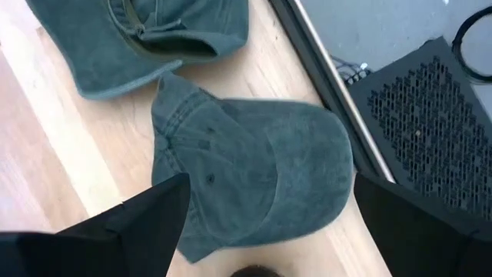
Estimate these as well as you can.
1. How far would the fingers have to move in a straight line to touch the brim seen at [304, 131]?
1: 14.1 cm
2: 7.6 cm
1
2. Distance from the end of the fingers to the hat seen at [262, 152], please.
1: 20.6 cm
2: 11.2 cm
2
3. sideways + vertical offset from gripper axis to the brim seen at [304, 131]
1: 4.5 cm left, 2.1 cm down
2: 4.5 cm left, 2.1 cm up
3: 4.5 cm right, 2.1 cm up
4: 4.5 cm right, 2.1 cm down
4
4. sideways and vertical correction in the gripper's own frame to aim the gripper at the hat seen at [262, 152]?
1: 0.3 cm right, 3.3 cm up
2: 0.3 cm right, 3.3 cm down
2
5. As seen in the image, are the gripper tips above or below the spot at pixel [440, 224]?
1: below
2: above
2
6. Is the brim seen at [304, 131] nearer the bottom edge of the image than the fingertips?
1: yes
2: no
2
